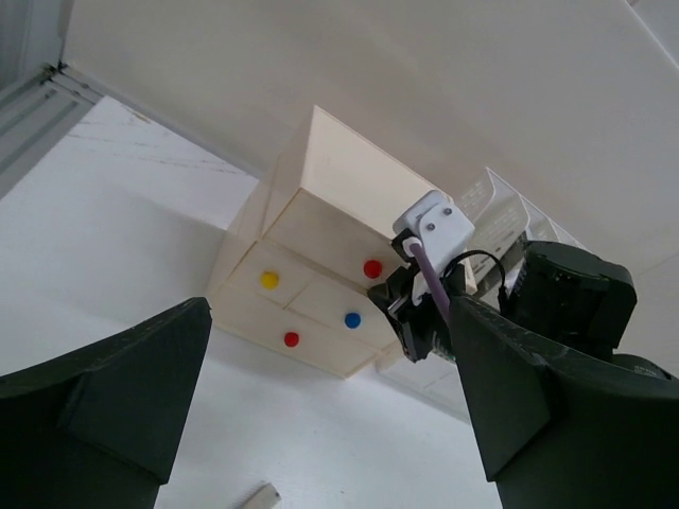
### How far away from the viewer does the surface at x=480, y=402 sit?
115 millimeters

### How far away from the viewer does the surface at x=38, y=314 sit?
399 millimeters

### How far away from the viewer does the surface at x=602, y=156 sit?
730 millimeters

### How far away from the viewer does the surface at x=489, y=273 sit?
671 millimeters

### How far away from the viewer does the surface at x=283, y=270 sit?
439 millimeters

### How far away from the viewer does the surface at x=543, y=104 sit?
668 millimeters

